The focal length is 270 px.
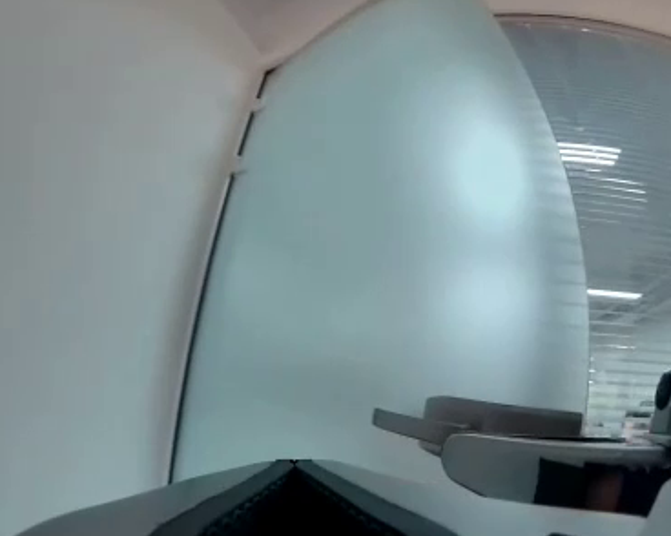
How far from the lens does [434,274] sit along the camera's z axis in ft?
2.002

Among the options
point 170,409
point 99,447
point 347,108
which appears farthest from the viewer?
point 347,108

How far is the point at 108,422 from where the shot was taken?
483 mm

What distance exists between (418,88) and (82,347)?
1196 mm

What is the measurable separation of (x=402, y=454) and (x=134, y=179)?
3.087ft

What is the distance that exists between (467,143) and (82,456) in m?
1.271

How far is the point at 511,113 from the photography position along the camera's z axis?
0.684 m

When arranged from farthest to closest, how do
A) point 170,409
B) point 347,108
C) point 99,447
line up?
point 347,108 > point 170,409 > point 99,447

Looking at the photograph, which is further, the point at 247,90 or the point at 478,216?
the point at 247,90

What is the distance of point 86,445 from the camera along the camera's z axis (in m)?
0.412

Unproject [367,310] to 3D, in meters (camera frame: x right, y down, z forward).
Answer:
(0.074, 0.096, 0.626)

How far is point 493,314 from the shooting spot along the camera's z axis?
540 millimetres

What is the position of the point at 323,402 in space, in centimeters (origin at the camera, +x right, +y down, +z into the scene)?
(-2.0, 30.0, 57.3)

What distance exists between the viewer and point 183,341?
0.728 metres

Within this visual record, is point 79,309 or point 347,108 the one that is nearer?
point 79,309

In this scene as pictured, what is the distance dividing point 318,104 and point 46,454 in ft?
4.326

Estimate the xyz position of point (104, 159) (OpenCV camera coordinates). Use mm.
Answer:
(-560, -305, 550)

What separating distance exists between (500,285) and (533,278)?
73 mm

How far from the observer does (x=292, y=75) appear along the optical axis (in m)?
1.113

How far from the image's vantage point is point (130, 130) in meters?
0.616

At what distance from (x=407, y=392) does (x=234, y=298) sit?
0.528 meters

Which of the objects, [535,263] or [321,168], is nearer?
[535,263]

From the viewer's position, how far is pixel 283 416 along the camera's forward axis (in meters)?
0.584
